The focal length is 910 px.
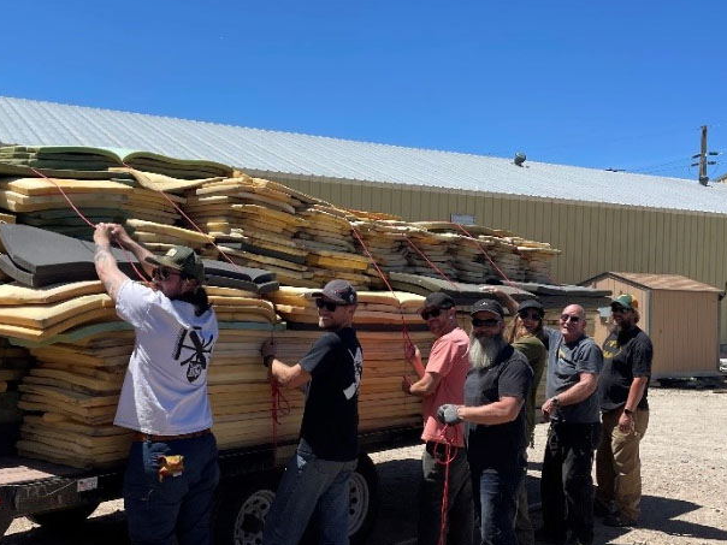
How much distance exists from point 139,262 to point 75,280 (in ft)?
1.64

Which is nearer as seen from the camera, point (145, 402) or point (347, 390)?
point (145, 402)

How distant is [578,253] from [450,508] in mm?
17749

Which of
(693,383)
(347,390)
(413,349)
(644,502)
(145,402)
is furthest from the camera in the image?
(693,383)

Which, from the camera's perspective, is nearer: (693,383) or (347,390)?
(347,390)

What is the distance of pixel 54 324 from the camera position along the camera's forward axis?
4.29 m

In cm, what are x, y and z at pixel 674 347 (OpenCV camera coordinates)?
(648, 157, 1919)

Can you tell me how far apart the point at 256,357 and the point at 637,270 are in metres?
20.3

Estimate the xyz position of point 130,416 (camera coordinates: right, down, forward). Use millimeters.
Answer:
(-1169, 725, 4501)

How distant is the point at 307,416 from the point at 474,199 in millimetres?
16605

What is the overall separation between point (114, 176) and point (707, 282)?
22.1m

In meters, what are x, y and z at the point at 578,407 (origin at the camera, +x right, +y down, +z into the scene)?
(1.64, 1.04, 7.00)

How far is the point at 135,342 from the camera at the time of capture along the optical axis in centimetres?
463

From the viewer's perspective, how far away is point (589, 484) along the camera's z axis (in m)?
6.92

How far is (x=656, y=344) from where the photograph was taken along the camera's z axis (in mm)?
18939

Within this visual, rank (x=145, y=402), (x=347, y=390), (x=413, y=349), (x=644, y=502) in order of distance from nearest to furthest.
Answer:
(x=145, y=402), (x=347, y=390), (x=413, y=349), (x=644, y=502)

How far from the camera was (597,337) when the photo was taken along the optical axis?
17.9 meters

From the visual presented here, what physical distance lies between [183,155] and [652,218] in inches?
509

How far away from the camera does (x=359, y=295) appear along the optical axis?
6285 millimetres

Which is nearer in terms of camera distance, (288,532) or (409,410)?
(288,532)

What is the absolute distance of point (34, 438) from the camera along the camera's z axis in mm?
4810

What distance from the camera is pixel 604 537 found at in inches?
289

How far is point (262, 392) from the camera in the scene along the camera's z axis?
554 centimetres
